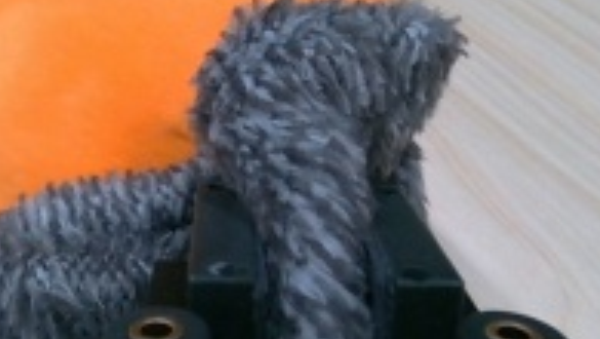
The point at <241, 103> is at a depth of 90 mm.
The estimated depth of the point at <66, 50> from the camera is 116 mm.
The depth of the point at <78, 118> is 114 mm.
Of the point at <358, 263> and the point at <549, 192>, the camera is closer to the point at <358, 263>.
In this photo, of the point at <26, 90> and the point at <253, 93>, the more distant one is the point at <26, 90>.
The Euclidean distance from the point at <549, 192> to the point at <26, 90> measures 174 mm.
